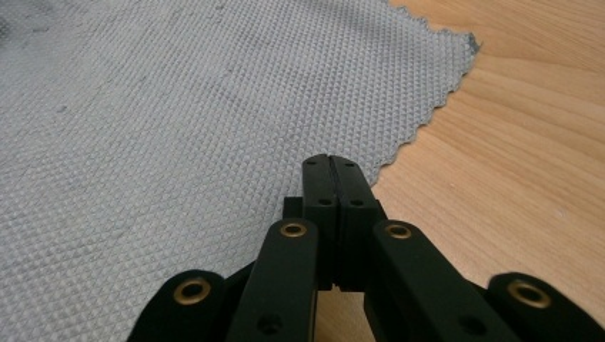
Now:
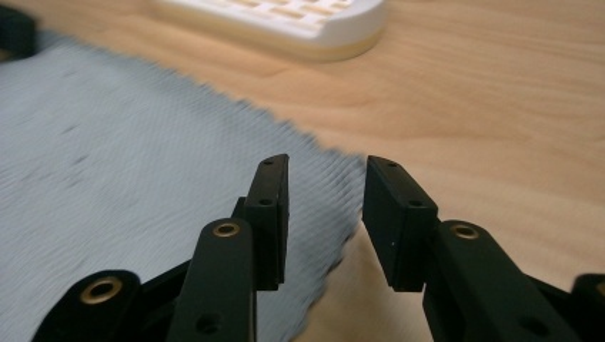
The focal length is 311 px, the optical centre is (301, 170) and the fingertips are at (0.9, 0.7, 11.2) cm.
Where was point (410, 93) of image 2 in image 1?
[507, 23]
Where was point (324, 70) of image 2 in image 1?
out of view
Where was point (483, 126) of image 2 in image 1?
[574, 59]
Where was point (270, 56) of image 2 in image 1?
out of view
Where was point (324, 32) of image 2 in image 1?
out of view
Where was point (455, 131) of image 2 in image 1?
[548, 59]
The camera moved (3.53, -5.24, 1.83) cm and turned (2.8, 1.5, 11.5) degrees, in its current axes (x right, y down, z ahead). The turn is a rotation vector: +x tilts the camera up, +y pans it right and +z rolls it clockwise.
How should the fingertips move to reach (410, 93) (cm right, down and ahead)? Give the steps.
Same point in image 1: (507, 23)
Lens distortion: small
Corrected for the turn = (507, 23) rotated by (-2.8, -1.5, -11.5) degrees = (460, 8)
Shift in y = 8 - 93 = -85 px
Pixels from centre = 8 - 170 = -162 px
Depth = (focal length * move down - pixels from centre * move ahead) / shift = (311 * (-5.24) - (-162) * 1.83) / (-85) = (-1629.64 - (-296.46)) / (-85) = -1333.18 / (-85) = 15.7 cm
Right of the camera = (x - centre x) * depth / focal length = (410 - 301) * 15.7 / 311 = 5.5 cm
Down from the camera = (y - centre y) * depth / focal length = (93 - 170) * 15.7 / 311 = -3.9 cm
Offset = (right, down, depth) - fingertips = (5.5, -3.9, 15.7) - (0.9, 0.7, 11.2) = (4.6, -4.6, 4.5) cm
If I closed now, would that point be between the fingertips? no
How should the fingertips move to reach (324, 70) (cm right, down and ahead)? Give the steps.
Same point in image 1: out of view, so can't triangulate
Estimated depth ~ 16.8 cm
Right of the camera = (x - centre x) * depth / focal length = (324 - 301) * 16.8 / 311 = 1.2 cm
Down from the camera = (y - centre y) * depth / focal length = (70 - 170) * 16.8 / 311 = -5.4 cm
Offset = (right, down, depth) - fingertips = (1.2, -5.4, 16.8) - (0.9, 0.7, 11.2) = (0.3, -6.1, 5.6) cm
If I closed now, would that point be between the fingertips? no
